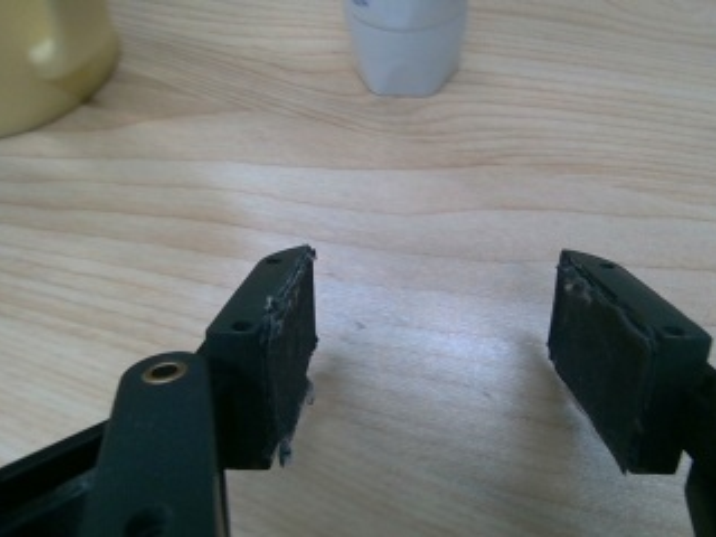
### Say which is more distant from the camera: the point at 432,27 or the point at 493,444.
the point at 432,27

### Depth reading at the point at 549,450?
roughly 0.101 m

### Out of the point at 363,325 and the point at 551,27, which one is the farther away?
the point at 551,27

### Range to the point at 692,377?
roughly 0.064 m

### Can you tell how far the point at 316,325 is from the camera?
roughly 0.120 m

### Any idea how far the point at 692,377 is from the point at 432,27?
roughly 0.113 m

